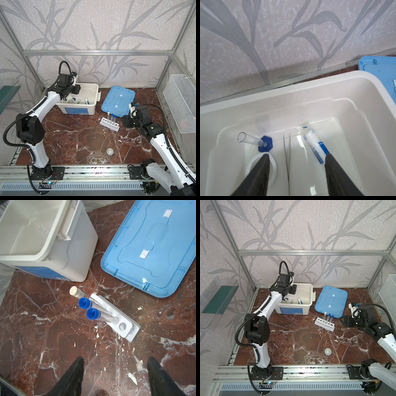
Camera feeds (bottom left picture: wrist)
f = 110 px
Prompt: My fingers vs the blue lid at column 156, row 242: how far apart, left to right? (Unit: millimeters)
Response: 130 right

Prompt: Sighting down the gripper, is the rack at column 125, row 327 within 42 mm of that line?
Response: nope

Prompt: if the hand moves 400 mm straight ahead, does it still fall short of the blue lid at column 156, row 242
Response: nope

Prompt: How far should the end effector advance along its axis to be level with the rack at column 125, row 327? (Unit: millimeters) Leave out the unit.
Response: 142

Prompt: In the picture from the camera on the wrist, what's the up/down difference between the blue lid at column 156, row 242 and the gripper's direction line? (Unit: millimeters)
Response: 80 up

